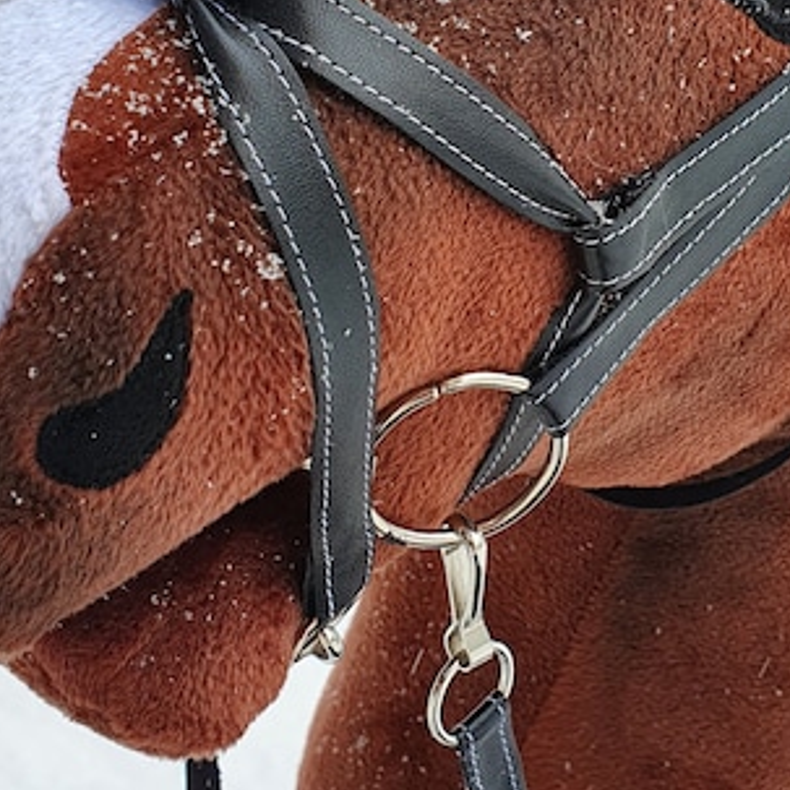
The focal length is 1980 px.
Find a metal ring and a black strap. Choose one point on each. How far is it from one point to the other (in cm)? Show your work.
Metal ring: at (507, 512), depth ≈ 54.1 cm
Black strap: at (285, 202), depth ≈ 46.1 cm
Difference in the image plane ≈ 10.1 cm
Depth difference = 54.1 - 46.1 = 8.0 cm
Straight-line distance = √(difference in the image plane² + depth difference²) = √(10.1² + 8.0²) = 12.9 cm
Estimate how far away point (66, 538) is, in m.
0.44
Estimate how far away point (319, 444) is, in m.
0.47
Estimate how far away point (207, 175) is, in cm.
45.8
